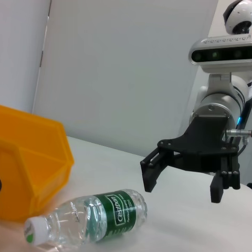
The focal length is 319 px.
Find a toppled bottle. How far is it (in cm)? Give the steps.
Pixel: (87, 218)
Edges: (79, 197), (90, 241)
Apparent span = √((90 − 79)² + (241 − 197)²) = 45 px
Physical span ≈ 5.9 cm
Depth = focal length × physical span ÷ apparent span = 319 × 5.9 ÷ 45 = 41.8 cm
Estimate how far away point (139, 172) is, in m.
0.723
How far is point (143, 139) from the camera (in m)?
0.854
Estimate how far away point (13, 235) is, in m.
0.420
